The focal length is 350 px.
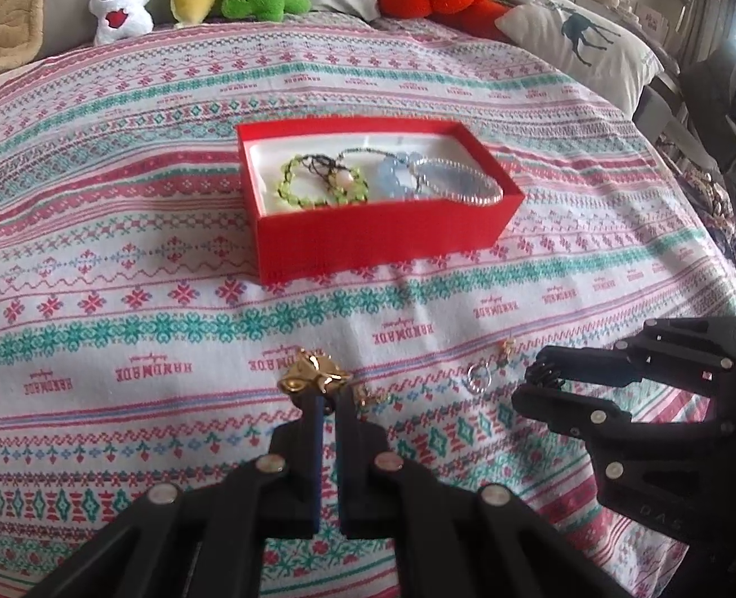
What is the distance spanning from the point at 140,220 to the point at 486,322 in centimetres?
23.9

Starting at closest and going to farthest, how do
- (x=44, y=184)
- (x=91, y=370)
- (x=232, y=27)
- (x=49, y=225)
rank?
(x=91, y=370) < (x=49, y=225) < (x=44, y=184) < (x=232, y=27)

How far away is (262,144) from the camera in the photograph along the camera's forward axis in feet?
0.684

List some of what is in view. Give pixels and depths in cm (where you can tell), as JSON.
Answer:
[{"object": "bedspread", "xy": [60, 270], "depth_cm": 15.1}, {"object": "silver chain", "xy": [460, 180]}, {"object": "gold ring", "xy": [315, 379]}]

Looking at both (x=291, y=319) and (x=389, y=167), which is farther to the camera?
(x=389, y=167)

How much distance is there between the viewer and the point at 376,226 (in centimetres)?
19.3

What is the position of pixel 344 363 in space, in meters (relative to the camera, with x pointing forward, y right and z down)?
(0.186, -0.013, 0.035)

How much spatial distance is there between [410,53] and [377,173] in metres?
0.331

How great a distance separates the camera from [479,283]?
9.26 inches

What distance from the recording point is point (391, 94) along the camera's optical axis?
1.196 ft

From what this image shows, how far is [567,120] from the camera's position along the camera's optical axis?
422 mm

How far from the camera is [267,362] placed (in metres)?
0.178

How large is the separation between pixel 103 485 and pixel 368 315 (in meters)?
0.175

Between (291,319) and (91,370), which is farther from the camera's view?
(291,319)

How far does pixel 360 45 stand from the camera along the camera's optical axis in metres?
0.385

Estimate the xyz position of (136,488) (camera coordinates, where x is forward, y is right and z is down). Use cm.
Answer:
(11.9, -10.7, 9.0)

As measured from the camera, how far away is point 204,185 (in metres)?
0.230

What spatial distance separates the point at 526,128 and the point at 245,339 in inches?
17.86
